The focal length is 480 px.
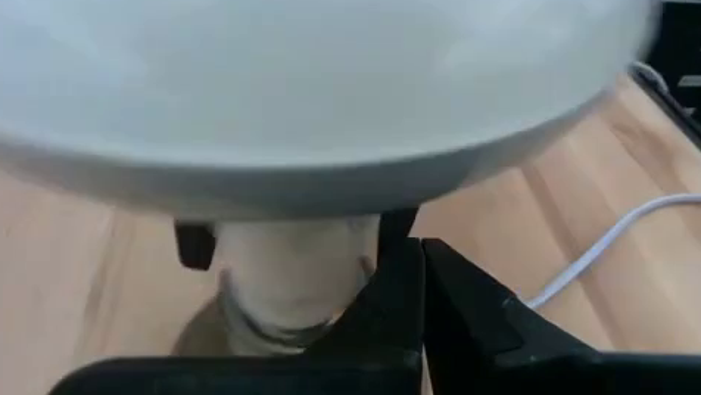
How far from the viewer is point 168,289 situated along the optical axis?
0.700 feet

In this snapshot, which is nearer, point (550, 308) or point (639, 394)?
point (639, 394)

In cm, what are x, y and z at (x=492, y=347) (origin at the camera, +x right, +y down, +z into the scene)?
(1.8, 1.9, 6.0)

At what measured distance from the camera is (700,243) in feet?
0.81

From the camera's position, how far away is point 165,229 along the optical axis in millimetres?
235

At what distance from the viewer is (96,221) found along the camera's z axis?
9.27 inches

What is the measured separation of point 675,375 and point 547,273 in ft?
0.69

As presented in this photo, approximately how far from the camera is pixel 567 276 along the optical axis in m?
0.23

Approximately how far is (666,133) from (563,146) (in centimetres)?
8.6

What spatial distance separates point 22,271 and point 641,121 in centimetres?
37.5

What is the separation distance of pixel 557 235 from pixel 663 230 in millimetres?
64

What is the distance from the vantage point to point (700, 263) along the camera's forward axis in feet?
0.79

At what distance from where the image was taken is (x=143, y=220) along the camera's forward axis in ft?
0.78

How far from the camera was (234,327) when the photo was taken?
196 mm

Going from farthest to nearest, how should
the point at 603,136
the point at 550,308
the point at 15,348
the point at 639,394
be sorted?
1. the point at 603,136
2. the point at 550,308
3. the point at 15,348
4. the point at 639,394

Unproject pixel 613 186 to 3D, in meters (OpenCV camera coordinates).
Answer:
(0.159, -0.007, 0.276)

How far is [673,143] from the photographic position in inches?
12.15

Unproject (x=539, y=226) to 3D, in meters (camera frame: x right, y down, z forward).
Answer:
(0.102, 0.015, 0.252)

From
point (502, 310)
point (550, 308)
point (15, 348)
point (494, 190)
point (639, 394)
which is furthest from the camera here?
point (494, 190)

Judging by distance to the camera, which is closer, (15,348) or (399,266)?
(399,266)

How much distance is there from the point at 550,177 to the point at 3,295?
277 millimetres

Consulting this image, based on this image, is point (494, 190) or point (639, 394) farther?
point (494, 190)

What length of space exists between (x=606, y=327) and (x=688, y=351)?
37 millimetres
